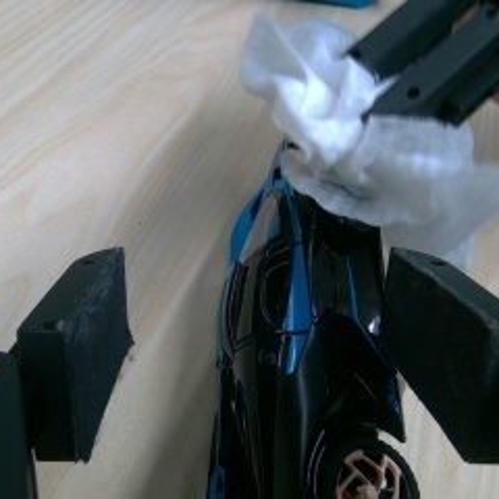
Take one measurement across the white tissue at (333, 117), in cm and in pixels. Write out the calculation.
Actual size ≈ 7.2 cm
Edge pixels: (246, 48), (473, 230)
Size in pixels = √((473 - 246)² + (230 - 48)²) = 291 px
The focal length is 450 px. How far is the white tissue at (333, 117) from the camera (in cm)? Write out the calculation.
Depth = focal length × actual size / size in pixels = 450 × 7.2 / 291 = 11.1 cm
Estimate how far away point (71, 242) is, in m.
0.172
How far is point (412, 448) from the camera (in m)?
0.163
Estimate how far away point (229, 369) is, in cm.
10.8
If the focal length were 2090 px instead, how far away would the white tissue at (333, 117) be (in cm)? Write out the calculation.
Depth = focal length × actual size / size in pixels = 2090 × 7.2 / 291 = 51.7 cm
